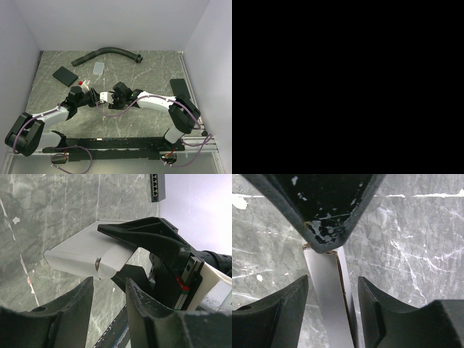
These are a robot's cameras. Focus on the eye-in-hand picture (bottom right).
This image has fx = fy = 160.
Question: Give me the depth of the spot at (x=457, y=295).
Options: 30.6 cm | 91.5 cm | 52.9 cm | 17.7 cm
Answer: 30.6 cm

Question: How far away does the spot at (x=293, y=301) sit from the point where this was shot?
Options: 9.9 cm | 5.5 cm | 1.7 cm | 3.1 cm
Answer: 9.9 cm

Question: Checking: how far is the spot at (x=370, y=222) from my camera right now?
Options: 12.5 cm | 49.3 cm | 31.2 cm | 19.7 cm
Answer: 19.7 cm

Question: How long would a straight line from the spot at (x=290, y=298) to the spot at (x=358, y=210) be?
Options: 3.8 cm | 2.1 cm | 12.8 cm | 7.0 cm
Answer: 7.0 cm

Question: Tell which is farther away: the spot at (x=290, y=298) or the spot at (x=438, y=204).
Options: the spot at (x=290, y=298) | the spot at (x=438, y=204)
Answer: the spot at (x=438, y=204)

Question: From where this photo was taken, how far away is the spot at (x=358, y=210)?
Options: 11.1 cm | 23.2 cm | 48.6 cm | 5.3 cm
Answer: 5.3 cm

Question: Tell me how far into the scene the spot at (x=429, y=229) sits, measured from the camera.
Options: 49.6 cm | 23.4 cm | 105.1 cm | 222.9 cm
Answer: 23.4 cm

